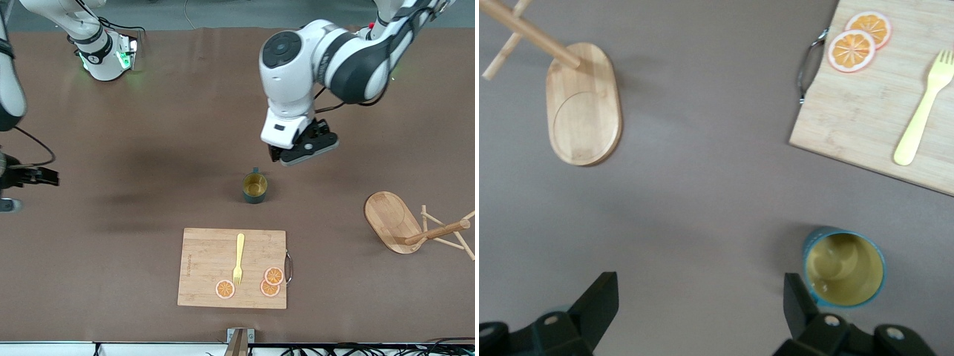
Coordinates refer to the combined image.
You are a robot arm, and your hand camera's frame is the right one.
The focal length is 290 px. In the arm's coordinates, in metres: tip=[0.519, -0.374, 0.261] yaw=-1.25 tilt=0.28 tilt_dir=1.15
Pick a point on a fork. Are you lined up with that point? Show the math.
Fork: pixel (923, 107)
Where the gripper would land: (750, 240)
Error right in the picture ≈ 0.232 m
Error up in the picture ≈ 0.171 m
Picture right, in the arm's axes = (cos(yaw), sin(yaw)) = (cos(-1.25), sin(-1.25)) = (0.315, -0.949)
Picture up, in the arm's axes = (-sin(yaw), cos(yaw)) = (0.949, 0.315)
Move = error right × picture right + error up × picture up = 0.232 × (0.315, -0.949) + 0.171 × (0.949, 0.315) = (0.235, -0.166) m
Target = tip + move = (0.519, -0.374) + (0.235, -0.166) = (0.754, -0.540) m
Distance to move = √(0.235² + (-0.166)²) = 0.288 m
Lined up (within 0.02 m)? 0.288 ≥ 0.02, so no
